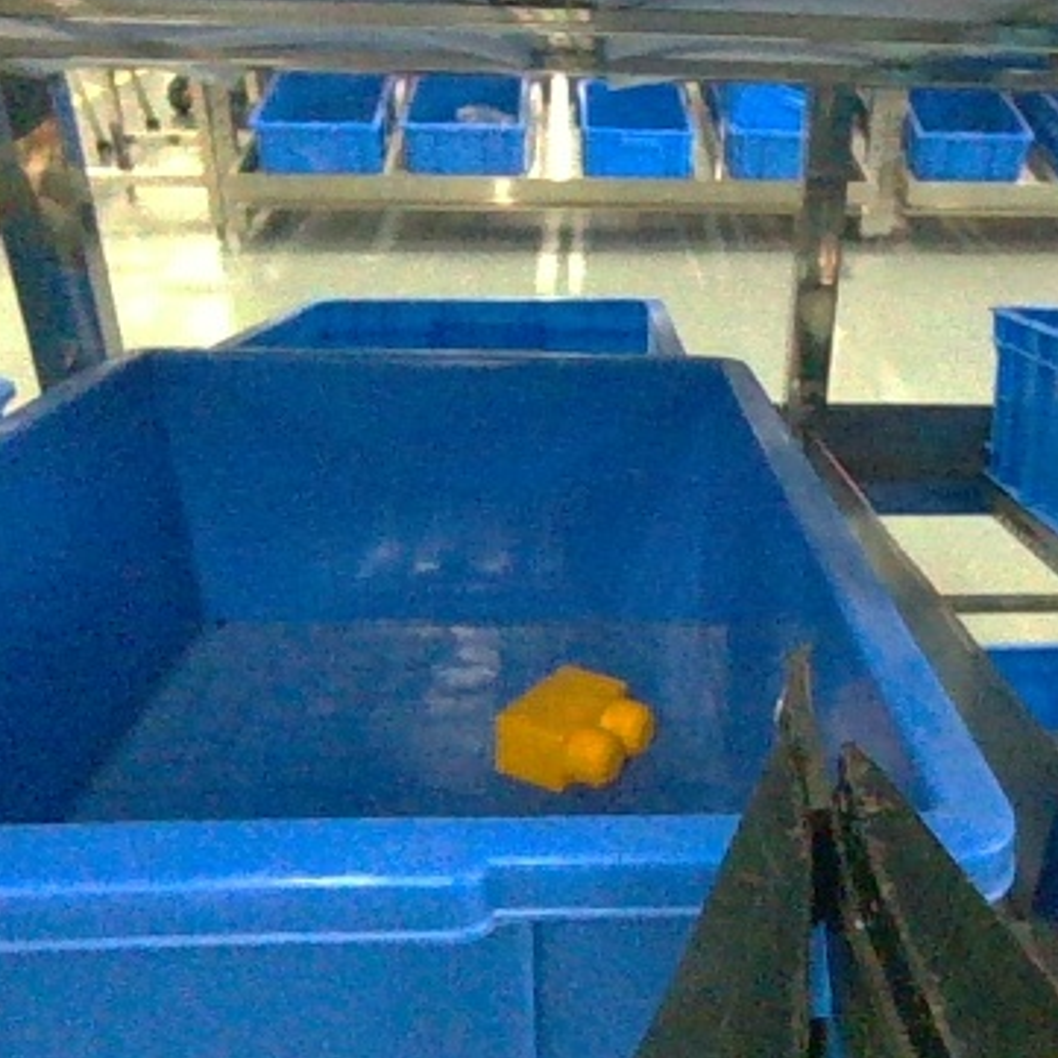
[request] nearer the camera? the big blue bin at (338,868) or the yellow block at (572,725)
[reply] The big blue bin is the nearer one.
